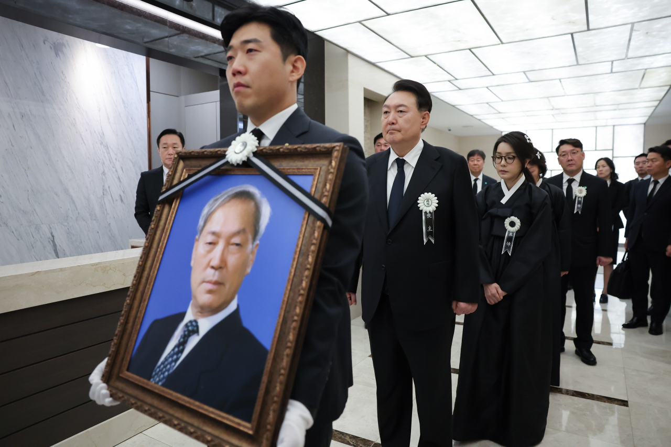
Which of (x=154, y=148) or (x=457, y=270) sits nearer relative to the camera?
(x=457, y=270)

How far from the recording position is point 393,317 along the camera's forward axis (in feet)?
6.26

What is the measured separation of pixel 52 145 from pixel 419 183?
15.4ft

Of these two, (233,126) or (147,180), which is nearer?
(147,180)

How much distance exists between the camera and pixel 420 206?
1.89 meters

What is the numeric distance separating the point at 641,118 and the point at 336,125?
1106 cm

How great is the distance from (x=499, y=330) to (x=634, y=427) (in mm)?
1059

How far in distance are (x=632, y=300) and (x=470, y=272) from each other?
3902 millimetres

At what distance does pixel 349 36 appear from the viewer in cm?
540

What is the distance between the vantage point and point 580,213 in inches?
151

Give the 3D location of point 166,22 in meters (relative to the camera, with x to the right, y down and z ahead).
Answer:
(-1.47, -1.75, 3.76)

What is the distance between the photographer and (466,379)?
245 cm

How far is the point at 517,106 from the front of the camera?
10.2 metres

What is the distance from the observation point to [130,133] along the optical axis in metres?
5.80

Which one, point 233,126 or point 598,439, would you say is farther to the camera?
point 233,126

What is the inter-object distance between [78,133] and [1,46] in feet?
3.60

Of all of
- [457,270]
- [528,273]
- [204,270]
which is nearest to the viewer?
[204,270]

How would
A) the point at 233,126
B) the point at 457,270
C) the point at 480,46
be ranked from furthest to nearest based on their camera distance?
the point at 480,46 → the point at 233,126 → the point at 457,270

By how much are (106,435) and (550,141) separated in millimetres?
15602

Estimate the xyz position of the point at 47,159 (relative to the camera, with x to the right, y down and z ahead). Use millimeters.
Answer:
(-3223, -717, 4852)

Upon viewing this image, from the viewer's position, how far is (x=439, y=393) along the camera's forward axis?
1.92 m

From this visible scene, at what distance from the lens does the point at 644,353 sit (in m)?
3.79

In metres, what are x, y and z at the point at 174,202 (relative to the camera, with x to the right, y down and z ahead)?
(-0.39, -0.05, 1.05)
